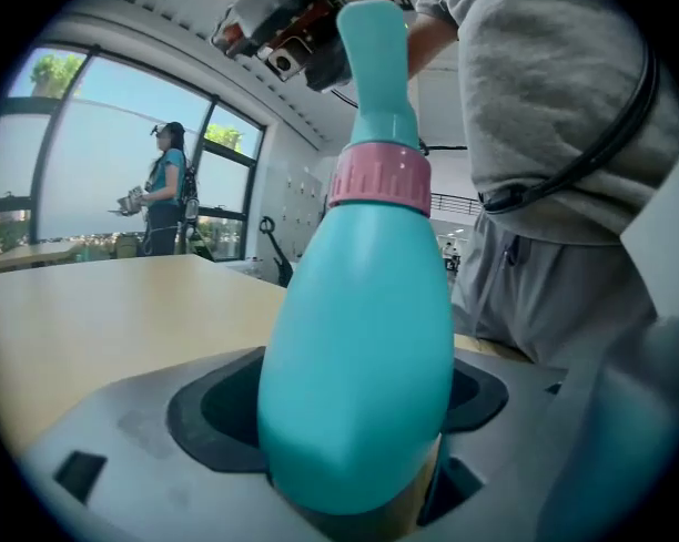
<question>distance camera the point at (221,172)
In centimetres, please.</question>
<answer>161.7 cm</answer>
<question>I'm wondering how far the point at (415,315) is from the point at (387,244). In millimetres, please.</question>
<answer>25 mm</answer>
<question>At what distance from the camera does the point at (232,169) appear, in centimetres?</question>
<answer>173.0 cm</answer>
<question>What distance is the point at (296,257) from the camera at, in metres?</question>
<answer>2.472 m</answer>
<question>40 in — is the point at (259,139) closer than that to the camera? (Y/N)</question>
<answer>N</answer>
